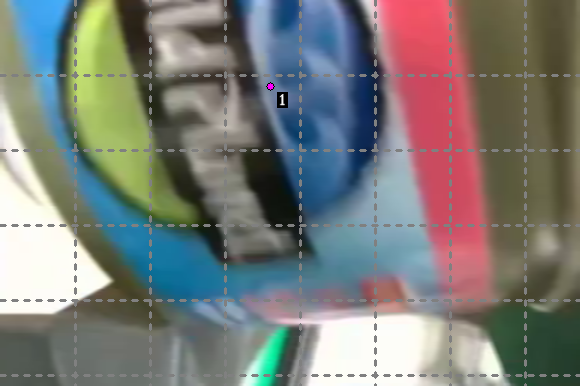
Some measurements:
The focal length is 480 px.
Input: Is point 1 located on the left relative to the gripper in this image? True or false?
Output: True.
